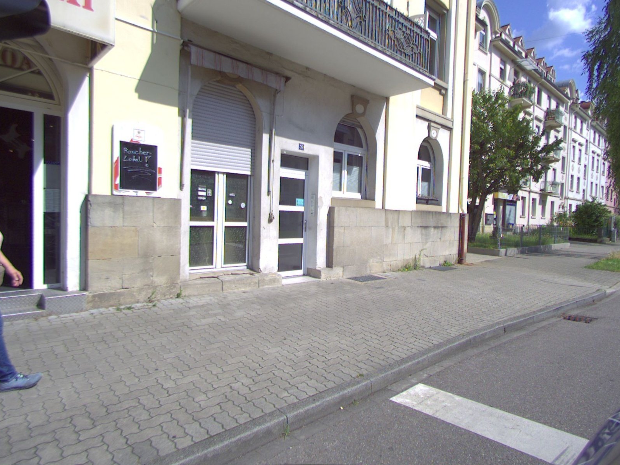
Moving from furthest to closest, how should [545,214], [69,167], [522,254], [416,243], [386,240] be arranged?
[545,214] → [522,254] → [416,243] → [386,240] → [69,167]

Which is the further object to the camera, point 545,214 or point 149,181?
point 545,214

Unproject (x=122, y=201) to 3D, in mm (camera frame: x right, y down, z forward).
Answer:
(-2537, -404, 5224)

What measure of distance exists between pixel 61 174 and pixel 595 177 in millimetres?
60528

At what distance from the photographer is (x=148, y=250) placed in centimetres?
551

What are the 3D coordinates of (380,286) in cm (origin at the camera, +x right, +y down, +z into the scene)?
(139, 102, 757)

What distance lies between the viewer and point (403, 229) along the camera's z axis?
983cm

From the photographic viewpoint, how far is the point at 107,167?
5.17m

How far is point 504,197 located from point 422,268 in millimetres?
22940

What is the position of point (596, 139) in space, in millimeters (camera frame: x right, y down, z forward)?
(36453, -11362, 48685)

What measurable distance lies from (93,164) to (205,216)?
1.93 meters

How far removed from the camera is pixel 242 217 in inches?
294

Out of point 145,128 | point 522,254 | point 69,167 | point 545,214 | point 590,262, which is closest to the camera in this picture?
point 69,167

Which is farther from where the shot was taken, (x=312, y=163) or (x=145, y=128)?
(x=312, y=163)

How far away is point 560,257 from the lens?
14.9m

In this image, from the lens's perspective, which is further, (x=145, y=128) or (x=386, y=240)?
(x=386, y=240)

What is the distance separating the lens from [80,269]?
510 centimetres

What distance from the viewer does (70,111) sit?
4.90 metres

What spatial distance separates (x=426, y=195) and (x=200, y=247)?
22.6 feet

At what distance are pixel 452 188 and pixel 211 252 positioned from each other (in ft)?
26.2

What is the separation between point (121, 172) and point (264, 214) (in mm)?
2577

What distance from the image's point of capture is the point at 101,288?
511cm

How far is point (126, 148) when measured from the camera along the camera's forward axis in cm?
523
